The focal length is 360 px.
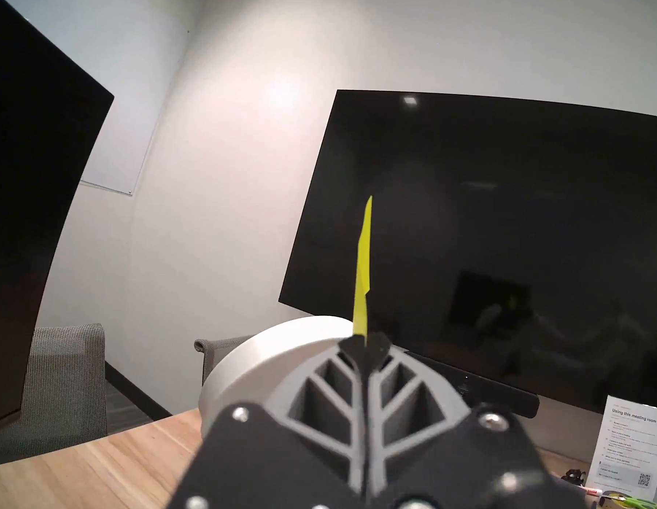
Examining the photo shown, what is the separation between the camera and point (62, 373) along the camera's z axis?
68.2cm

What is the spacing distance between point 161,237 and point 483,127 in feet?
6.040

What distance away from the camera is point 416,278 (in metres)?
1.226

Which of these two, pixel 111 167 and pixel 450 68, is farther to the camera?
pixel 111 167

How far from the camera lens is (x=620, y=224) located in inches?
36.49

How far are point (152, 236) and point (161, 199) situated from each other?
230 millimetres

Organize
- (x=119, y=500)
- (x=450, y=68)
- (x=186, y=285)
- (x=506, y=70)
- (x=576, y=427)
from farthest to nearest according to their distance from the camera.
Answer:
(x=186, y=285) → (x=450, y=68) → (x=506, y=70) → (x=576, y=427) → (x=119, y=500)

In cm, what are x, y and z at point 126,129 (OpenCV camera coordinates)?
(-129.0, -78.4, 219.7)

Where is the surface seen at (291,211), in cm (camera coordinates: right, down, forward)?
(-17.8, -20.3, 168.0)

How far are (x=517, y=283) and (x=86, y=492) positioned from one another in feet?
3.845

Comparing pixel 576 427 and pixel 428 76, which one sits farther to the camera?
pixel 428 76

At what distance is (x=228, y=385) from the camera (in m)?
0.259

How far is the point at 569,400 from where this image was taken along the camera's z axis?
0.945 m

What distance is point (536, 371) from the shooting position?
1.004m

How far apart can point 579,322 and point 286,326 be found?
3.435ft

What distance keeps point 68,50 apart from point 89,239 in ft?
3.707

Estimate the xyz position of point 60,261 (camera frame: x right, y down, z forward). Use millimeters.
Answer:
(-1674, 48, 2117)

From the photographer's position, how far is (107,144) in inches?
83.81

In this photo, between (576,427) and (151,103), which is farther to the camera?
(151,103)

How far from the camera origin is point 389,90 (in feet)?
4.956

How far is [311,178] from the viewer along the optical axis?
150.4 centimetres

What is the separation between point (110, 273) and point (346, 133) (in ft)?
6.156

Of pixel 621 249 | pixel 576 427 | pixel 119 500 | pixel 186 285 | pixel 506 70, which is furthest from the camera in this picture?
pixel 186 285
